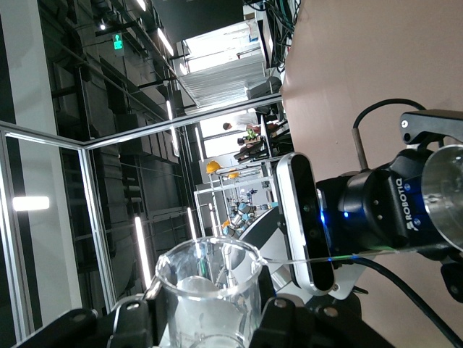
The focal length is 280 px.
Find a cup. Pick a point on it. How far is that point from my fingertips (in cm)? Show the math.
Where the fingertips would meet: at (214, 277), depth ≈ 16.4 cm
Cup: at (207, 275), depth ≈ 15.9 cm
Forward = object depth − fingertip depth = 15.9 − 16.4 = -0.5 cm
Right of the fingertips ≈ -0.4 cm
Down from the fingertips ≈ -0.3 cm
Straight-line distance = √(forward² + right² + down²) = √((-0.5)² + (-0.4)² + (-0.3)²) = 0.7 cm
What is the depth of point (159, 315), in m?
0.124
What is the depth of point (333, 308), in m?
0.107
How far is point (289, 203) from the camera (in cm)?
26.3
